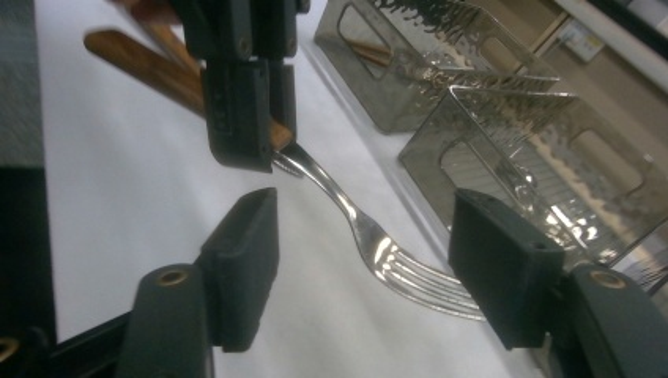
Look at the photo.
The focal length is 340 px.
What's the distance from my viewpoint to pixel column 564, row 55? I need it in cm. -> I'd say 146.6 centimeters.
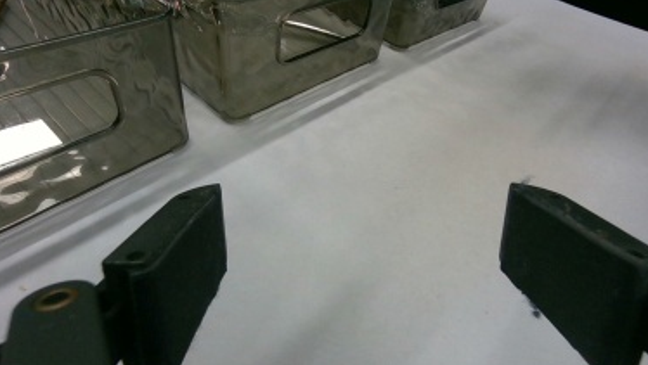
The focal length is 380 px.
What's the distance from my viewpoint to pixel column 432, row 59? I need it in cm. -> I'd say 32.6 centimeters.
